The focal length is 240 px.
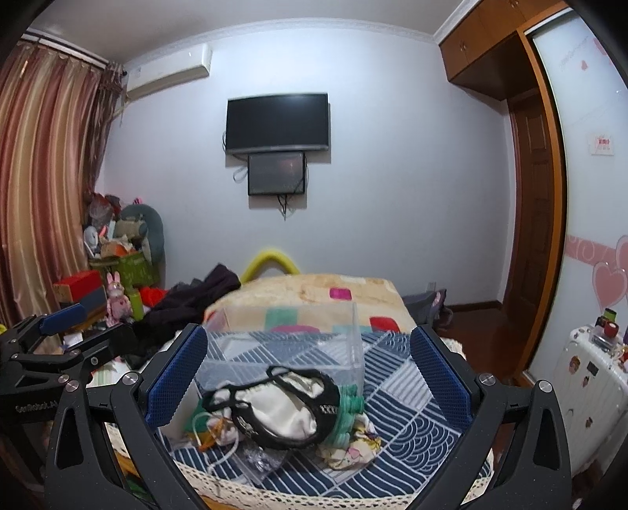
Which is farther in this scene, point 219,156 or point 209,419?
point 219,156

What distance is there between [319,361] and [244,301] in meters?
0.470

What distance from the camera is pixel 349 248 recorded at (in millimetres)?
1739

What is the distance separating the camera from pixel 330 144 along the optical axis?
1.562 meters

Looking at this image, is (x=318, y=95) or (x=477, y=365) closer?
(x=477, y=365)

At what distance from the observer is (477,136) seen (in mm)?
1486

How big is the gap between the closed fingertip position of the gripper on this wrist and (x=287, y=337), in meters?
0.344

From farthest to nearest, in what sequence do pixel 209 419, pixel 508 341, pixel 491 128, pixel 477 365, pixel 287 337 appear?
pixel 491 128, pixel 508 341, pixel 477 365, pixel 287 337, pixel 209 419

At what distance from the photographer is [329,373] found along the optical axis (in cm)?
27.4

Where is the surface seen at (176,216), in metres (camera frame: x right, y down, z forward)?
(-1.029, -0.348, 1.695)

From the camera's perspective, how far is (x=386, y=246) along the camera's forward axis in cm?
173.0

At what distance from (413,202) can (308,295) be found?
1221mm

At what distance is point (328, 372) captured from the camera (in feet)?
0.898

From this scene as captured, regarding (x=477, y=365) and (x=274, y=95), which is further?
(x=274, y=95)

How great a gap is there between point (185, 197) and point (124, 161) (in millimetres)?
811

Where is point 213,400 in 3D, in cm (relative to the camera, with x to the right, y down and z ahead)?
(-11.4, 16.9, 24.3)

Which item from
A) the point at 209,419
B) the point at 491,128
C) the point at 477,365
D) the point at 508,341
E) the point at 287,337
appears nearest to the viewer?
the point at 209,419

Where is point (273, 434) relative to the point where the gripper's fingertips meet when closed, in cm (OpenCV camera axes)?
(-3.5, 14.1, 7.2)

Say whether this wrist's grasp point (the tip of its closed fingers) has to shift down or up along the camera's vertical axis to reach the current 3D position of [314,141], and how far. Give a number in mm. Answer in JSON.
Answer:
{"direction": "up", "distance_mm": 843}

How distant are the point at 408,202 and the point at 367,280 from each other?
36.04 inches

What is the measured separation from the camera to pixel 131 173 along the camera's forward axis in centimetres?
160.6

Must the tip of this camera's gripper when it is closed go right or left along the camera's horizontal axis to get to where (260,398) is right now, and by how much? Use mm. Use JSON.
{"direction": "left", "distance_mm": 53}

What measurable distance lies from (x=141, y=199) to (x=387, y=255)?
6.729ft

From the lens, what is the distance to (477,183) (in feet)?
5.199

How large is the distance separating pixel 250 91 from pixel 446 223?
5.961 feet

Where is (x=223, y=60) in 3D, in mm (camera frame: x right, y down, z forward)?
(-679, -1631, 1385)

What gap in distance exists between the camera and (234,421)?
219 mm
